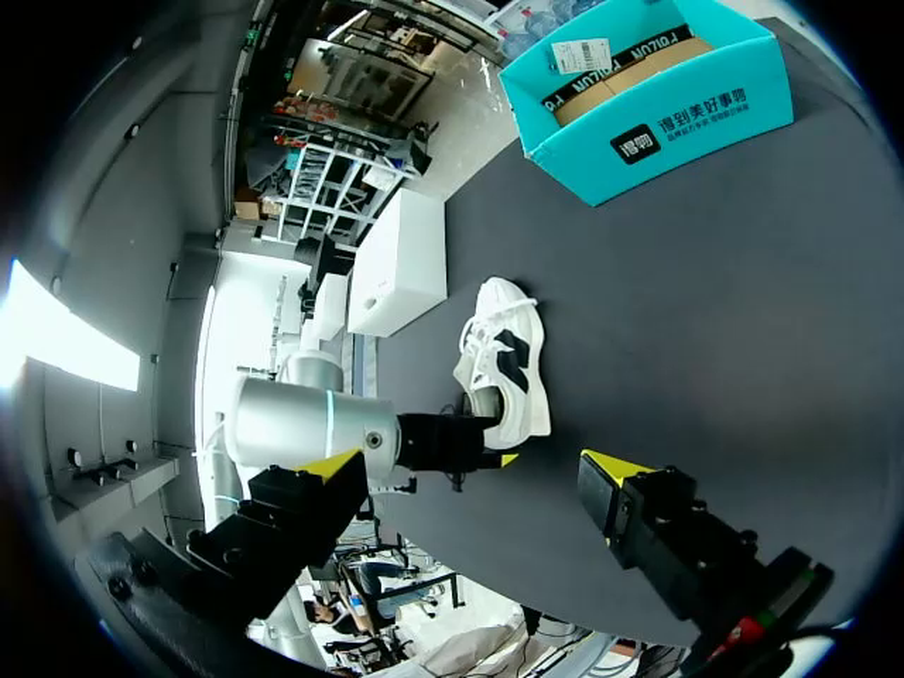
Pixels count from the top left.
<question>Flicking between left and right images of a stereo camera here, which would appear to jump less: the shoe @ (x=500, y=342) or the teal shoebox?</question>
<answer>the shoe</answer>
<question>Pulled directly away from the camera, would the teal shoebox lead the way ahead of the shoe?</question>
<answer>no</answer>
<question>Cutting the print down the middle and keeping only the right piece, would you still have most of the teal shoebox?</question>
<answer>yes</answer>
